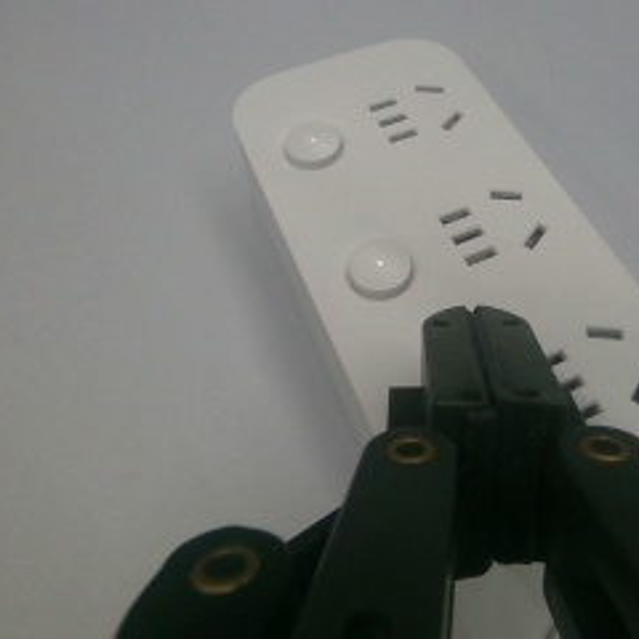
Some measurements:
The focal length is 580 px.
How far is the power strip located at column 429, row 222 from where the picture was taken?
About 13.5 cm

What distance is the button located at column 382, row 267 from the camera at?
About 12.7 cm

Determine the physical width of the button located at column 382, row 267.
About 1.4 cm

